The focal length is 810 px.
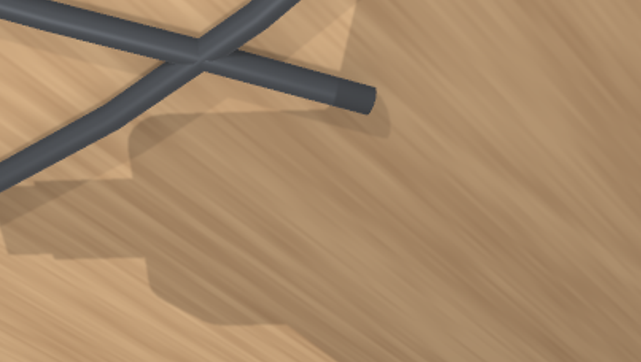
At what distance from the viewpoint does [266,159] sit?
173 mm

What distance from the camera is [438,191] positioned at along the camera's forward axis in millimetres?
182

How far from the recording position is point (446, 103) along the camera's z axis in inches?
6.59

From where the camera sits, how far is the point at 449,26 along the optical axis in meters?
0.156
